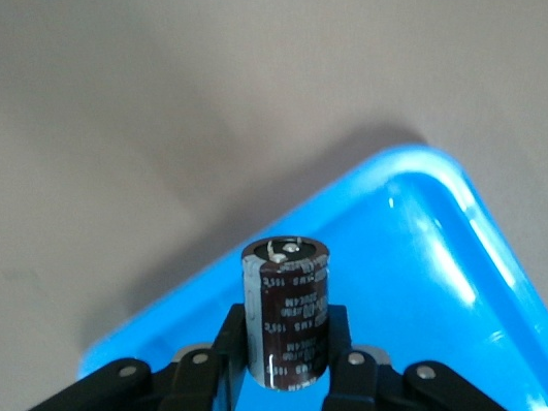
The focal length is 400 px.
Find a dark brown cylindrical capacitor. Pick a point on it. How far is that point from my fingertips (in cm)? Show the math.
Where the fingertips would meet: pixel (287, 342), depth ~ 16.4 cm
Dark brown cylindrical capacitor: pixel (285, 269), depth ~ 12.2 cm
Forward = object depth - fingertip depth = 12.2 - 16.4 = -4.2 cm
Right of the fingertips ~ 0.2 cm
Down from the fingertips ~ -3.9 cm
Straight-line distance = sqrt(forward**2 + right**2 + down**2) = sqrt((-4.2)**2 + 0.2**2 + (-3.9)**2) = 5.7 cm
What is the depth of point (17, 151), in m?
0.23
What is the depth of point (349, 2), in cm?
21.3
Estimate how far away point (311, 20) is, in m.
0.21
